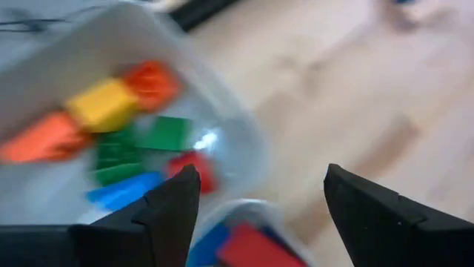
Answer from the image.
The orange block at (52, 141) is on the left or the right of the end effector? left
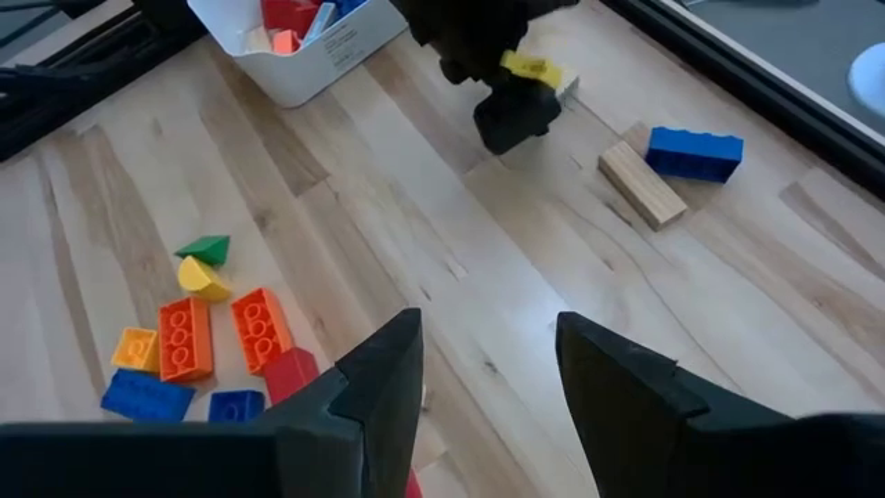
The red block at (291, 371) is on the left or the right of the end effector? left
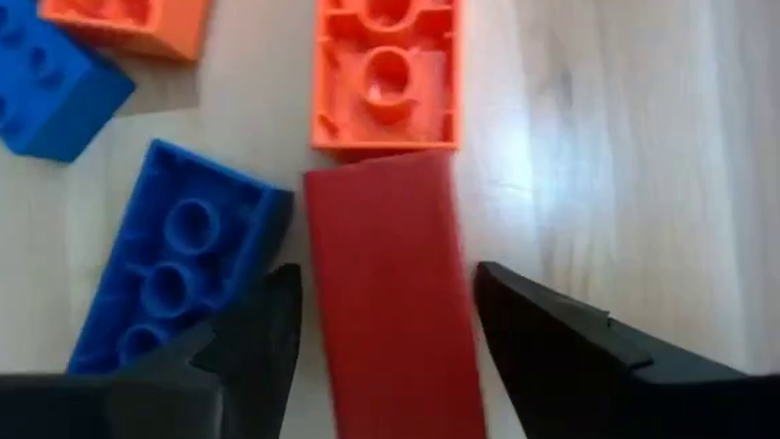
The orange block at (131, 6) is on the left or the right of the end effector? left
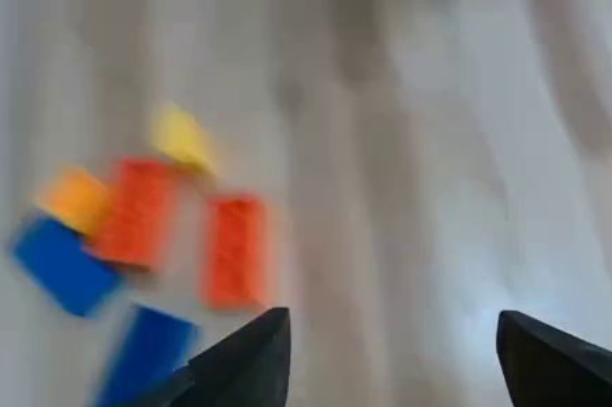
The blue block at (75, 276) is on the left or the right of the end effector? left
